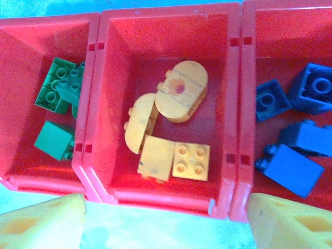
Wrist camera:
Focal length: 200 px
end effector lateral offset to the blue bricks at [293, 168] (millimetres; use signs: + is left) = -110
gripper-frame offset to the yellow bricks at [179, 95] (millimetres; use signs: + is left and down and forward) = (-13, -12, +127)
vertical error from the gripper's centerline to the red tray at [234, 103], wrist view (millimetres; positive means down) = -22
